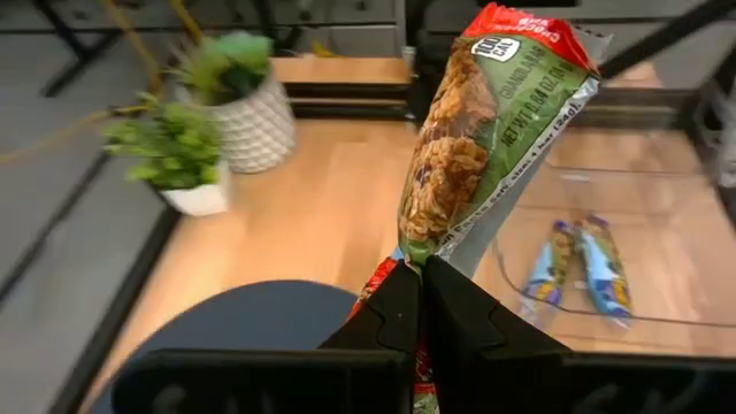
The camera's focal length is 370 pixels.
Is the shiny wrapper at (489, 128) less than 200 mm away from where the picture was taken?
A: No
B: Yes
B: Yes
Would you say the spot at (97, 62) sits under 1000 mm away from the camera?
A: No
B: Yes
A: No
How far does the spot at (62, 345) lie from the point of view of this shot?
A: 3810 mm
B: 1354 mm
C: 2271 mm
B: 1354 mm
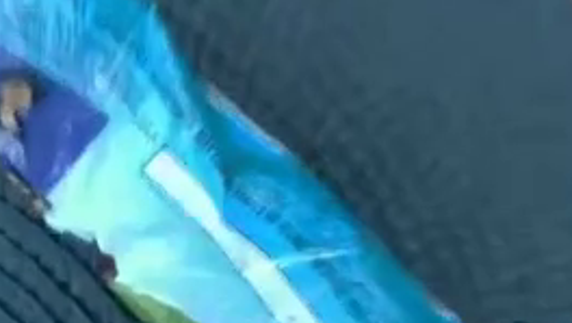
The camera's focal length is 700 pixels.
Is the blue granola bar at (161, 207) less than 60 mm away from where the picture was taken?
A: Yes
B: No
B: No
Would you say the spot at (397, 131) sits under 61 mm away from the camera?
A: No
B: Yes
A: No
How far does the spot at (421, 196) lie from the point of view of this shot?
A: 136 mm
B: 94 mm
A: 136 mm
